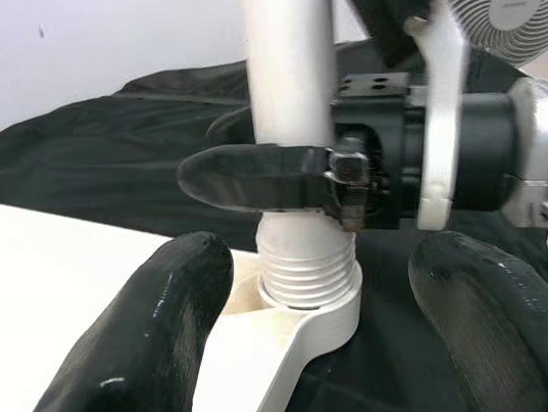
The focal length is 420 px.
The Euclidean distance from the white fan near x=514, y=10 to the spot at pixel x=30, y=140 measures 681 mm.
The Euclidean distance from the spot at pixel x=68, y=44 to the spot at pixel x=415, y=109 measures 575 mm.
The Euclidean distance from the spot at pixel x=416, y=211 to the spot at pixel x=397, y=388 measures 103 mm.
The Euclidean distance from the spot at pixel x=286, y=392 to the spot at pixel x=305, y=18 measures 166 mm.
